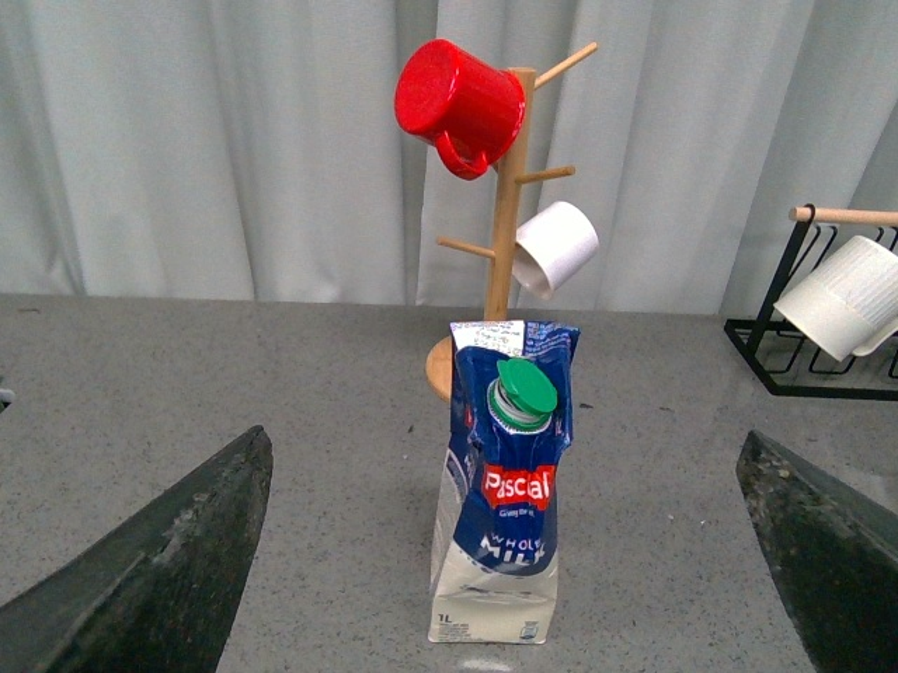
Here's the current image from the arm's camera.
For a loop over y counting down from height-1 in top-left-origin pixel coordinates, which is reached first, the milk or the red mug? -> the milk
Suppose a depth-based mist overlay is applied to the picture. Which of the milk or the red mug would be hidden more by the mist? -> the red mug
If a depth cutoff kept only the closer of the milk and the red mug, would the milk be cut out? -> no
